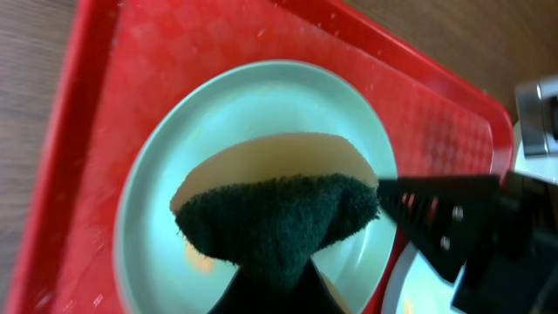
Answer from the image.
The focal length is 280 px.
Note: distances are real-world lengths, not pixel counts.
The spot at pixel column 270, row 208 and the spot at pixel column 363, row 95 sit about 17.5 cm from each other.
Depth-wise, of the spot at pixel column 257, row 55 and the spot at pixel column 390, row 176, the nearer is the spot at pixel column 257, row 55.
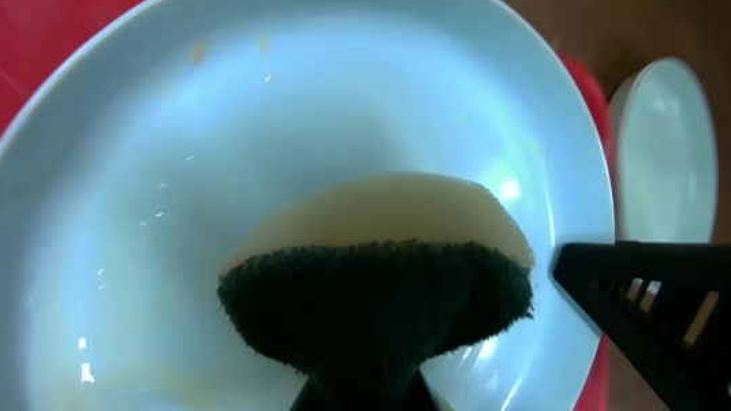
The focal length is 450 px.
The spot at pixel column 560, row 288 and the spot at pixel column 687, row 112 sit about 31.4 cm from each other.
Depth-wise, of the spot at pixel column 388, row 396 and the spot at pixel column 525, row 194, the nearer is the spot at pixel column 388, row 396.
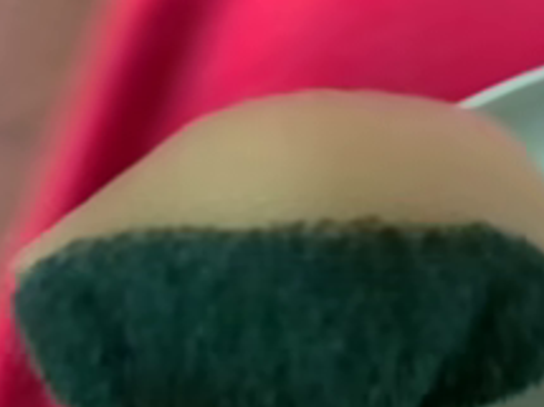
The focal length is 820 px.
The spot at pixel column 77, row 31 and the spot at pixel column 375, row 286 sit about 7.4 cm from each other.
Depth-wise, of the spot at pixel column 375, row 286 and the spot at pixel column 77, row 31, the nearer is the spot at pixel column 375, row 286.
